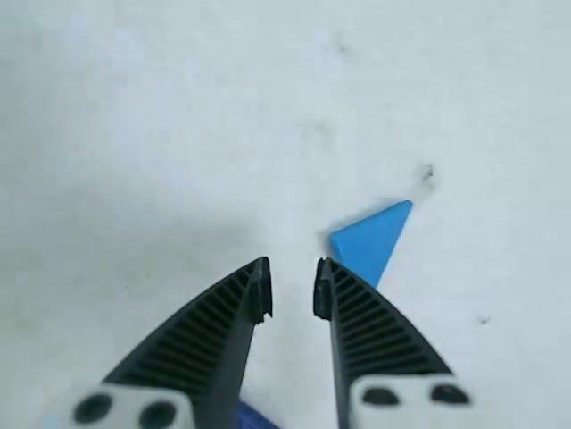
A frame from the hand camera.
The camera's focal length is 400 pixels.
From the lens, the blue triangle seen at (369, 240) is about 17.0 cm away.
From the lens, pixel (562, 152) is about 17.3 cm away.
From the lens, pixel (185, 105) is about 16.3 cm away.
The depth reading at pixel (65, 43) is 15.3 cm.
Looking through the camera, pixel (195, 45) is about 15.6 cm away.
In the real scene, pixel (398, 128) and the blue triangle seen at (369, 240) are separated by 4.8 cm, point to point.
